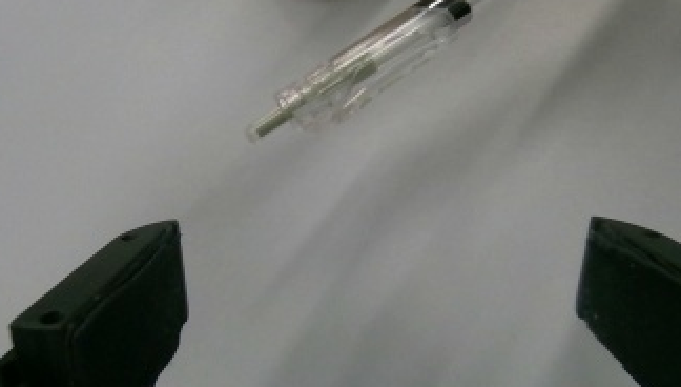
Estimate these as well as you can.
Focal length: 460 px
1. What depth does the camera see the spot at pixel (122, 179) at (cm)?
18 cm
2. I need the actual distance from the spot at pixel (385, 272) to the spot at pixel (656, 186), not the on-screen one. I need it in cm.
9 cm
3. More than 30 cm between the camera and the spot at pixel (455, 251)?
No
